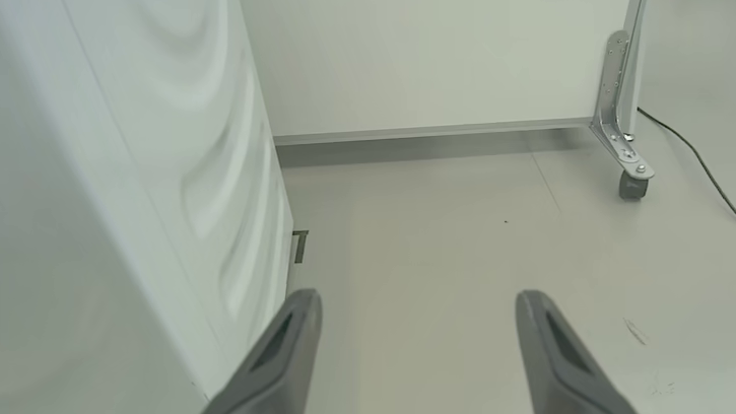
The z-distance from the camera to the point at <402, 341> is 623 millimeters.
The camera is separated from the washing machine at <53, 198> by 259 millimeters.
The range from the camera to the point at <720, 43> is 1395 millimeters.
